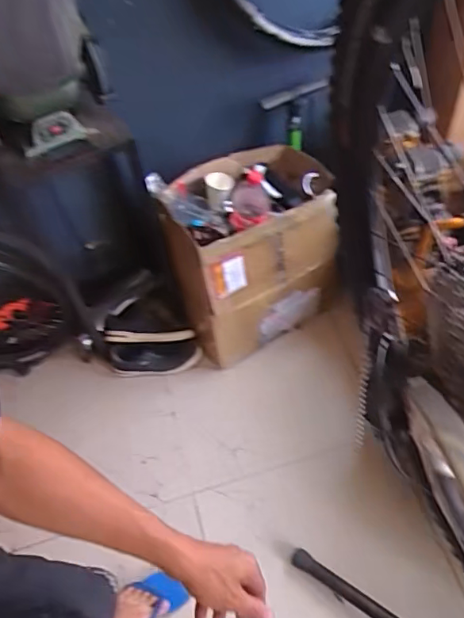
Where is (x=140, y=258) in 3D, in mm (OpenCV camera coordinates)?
(-276, -146, 1680)

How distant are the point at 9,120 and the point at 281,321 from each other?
858 mm

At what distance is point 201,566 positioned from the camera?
52.5 cm

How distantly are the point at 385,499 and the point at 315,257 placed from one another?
2.292 feet

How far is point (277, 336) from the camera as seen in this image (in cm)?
164.6

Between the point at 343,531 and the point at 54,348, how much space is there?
1.037 m

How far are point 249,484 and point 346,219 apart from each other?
33.58 inches

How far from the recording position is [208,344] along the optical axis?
5.317 ft

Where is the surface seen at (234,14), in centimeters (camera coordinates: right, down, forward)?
(1.5, -63.5, 119.9)

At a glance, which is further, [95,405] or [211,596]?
[95,405]

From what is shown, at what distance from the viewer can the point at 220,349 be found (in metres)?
1.587

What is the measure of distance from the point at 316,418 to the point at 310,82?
904 mm

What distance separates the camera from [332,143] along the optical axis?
1438 millimetres

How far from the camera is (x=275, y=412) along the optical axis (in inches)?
59.62

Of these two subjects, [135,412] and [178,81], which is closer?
[178,81]

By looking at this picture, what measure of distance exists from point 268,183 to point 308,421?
2.231 feet

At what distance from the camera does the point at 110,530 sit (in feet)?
1.666

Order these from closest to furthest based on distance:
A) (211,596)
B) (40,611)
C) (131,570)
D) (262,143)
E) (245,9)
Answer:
(211,596) → (40,611) → (245,9) → (131,570) → (262,143)

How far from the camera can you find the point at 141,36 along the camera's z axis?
1.206m

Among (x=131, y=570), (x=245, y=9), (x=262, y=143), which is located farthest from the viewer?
(x=262, y=143)

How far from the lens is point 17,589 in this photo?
60.2cm

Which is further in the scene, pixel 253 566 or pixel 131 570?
pixel 131 570

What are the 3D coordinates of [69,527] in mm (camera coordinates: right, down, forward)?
(-157, 218, 502)
